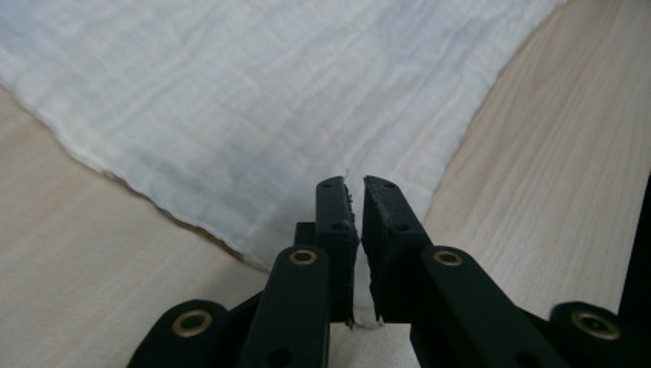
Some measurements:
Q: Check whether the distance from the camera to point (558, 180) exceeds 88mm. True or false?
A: True
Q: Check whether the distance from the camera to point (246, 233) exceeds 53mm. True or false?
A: True
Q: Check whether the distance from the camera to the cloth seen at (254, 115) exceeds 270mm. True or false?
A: False
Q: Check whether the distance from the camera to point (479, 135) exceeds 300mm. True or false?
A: False
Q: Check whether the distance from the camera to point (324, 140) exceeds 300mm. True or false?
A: False
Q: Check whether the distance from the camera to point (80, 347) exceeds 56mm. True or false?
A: True
